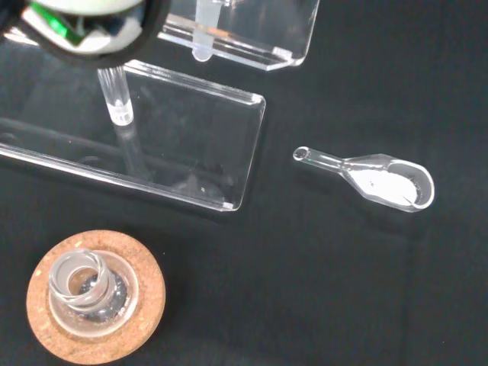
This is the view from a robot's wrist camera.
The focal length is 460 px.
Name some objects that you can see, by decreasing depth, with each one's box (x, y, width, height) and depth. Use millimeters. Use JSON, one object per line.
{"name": "glass weighing funnel", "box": [293, 146, 142, 67], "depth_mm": 346}
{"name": "round cork ring", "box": [27, 230, 138, 134], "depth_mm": 276}
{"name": "round-bottom glass flask", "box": [49, 249, 90, 89], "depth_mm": 227}

